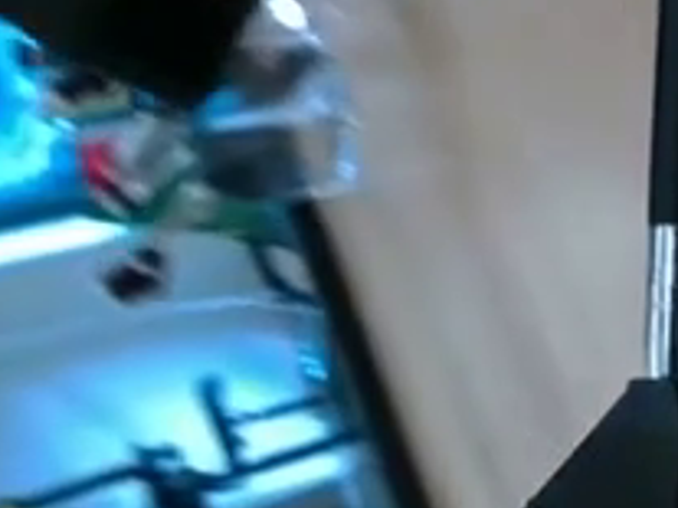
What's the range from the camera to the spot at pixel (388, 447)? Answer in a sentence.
In camera coordinates, the spot at pixel (388, 447) has a depth of 606 mm.

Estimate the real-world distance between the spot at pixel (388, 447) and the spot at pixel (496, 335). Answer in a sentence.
The distance from the spot at pixel (388, 447) to the spot at pixel (496, 335) is 223 mm.

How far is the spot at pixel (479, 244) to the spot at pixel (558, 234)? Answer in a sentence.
The vector from the spot at pixel (479, 244) to the spot at pixel (558, 234) has a length of 74 mm.

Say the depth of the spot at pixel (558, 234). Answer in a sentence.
Seen from the camera, the spot at pixel (558, 234) lies at a depth of 321 mm.

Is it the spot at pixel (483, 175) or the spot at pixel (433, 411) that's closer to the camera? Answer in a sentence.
When the spot at pixel (483, 175) and the spot at pixel (433, 411) are compared by distance to the camera, the closer is the spot at pixel (483, 175).

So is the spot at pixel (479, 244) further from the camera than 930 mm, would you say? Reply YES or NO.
NO

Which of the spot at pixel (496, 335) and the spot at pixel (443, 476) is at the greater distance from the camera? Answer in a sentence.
Depth comparison of the spot at pixel (496, 335) and the spot at pixel (443, 476): the farther is the spot at pixel (443, 476).

